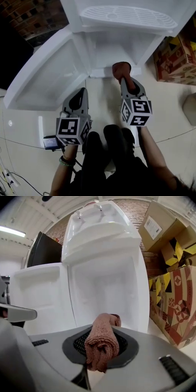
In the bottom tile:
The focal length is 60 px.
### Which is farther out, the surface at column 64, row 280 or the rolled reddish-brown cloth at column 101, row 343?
the surface at column 64, row 280

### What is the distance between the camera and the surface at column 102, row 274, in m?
0.339 metres

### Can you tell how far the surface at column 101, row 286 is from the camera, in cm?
37.3 centimetres

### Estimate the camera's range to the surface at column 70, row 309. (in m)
0.221 metres

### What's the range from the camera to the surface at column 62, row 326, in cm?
23.3 centimetres

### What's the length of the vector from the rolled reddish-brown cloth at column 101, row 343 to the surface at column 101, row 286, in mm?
344 millimetres

